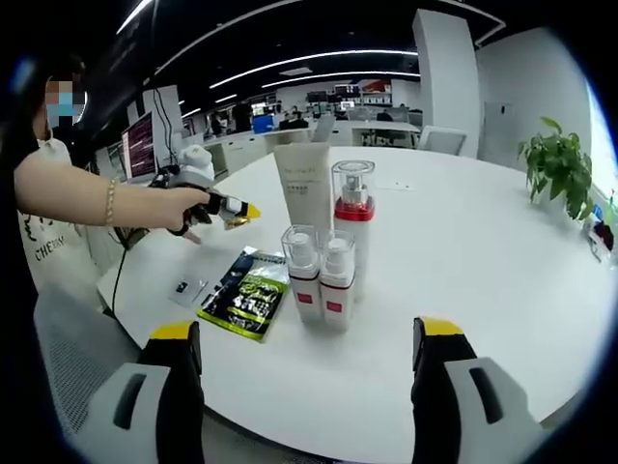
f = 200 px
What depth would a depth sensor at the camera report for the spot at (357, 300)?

25.1 centimeters

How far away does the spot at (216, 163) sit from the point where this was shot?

362.4 centimeters

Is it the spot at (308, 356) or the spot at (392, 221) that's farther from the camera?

the spot at (392, 221)

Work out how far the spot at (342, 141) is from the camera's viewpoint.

219.6 centimeters

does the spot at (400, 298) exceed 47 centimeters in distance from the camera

no

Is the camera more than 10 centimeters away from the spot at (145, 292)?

yes

